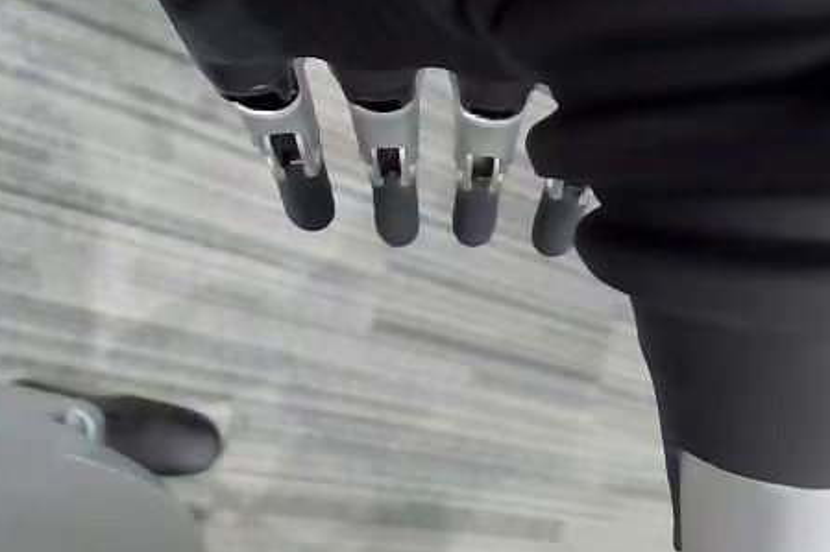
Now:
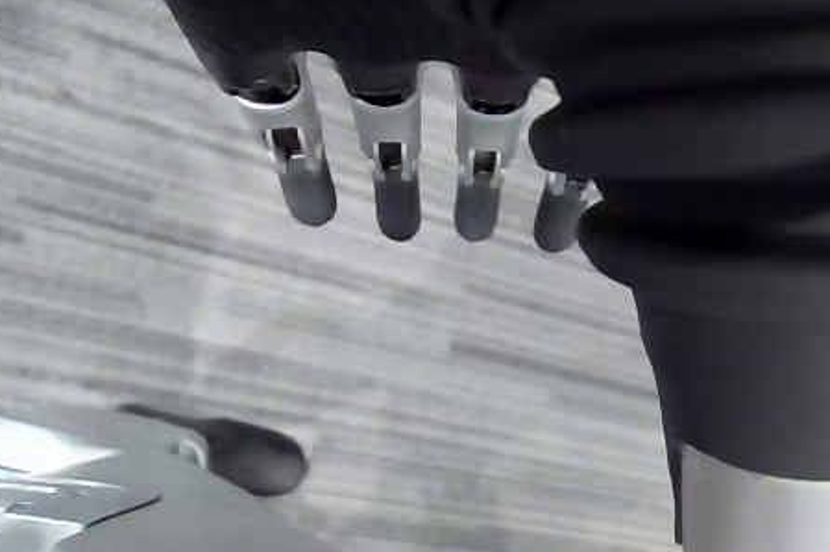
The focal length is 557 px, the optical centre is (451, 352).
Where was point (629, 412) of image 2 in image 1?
[549, 390]
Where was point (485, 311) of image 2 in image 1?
[408, 288]
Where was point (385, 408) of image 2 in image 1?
[306, 386]
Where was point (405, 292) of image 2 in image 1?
[326, 267]
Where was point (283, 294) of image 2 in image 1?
[196, 266]
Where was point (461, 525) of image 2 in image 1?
[382, 501]
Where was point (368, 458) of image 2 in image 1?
[287, 436]
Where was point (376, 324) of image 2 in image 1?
[295, 299]
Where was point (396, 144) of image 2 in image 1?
on the gripper
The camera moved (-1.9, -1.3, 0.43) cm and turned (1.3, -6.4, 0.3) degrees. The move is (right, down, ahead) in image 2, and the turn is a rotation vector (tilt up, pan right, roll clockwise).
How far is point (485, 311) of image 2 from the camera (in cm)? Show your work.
Same point in image 1: (408, 288)
Lens distortion: small
Without the rotation = (408, 288) rotated by (-1.3, 6.4, -0.3) degrees = (470, 301)
Shift in x = 470 - 485 = -15 px
Pixels from centre = 470 - 451 = 19 px
Depth = (focal length × move right - pixels from centre × move ahead) / shift = (557 × (-1.9) - 19 × 0.43) / (-15) = (-1058.3 - 8.17) / (-15) = -1066.47 / (-15) = 71.1 cm
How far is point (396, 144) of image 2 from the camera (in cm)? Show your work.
Same point in image 1: it moves with the camera, so can't triangulate
Depth by eye ≈ 15.7 cm
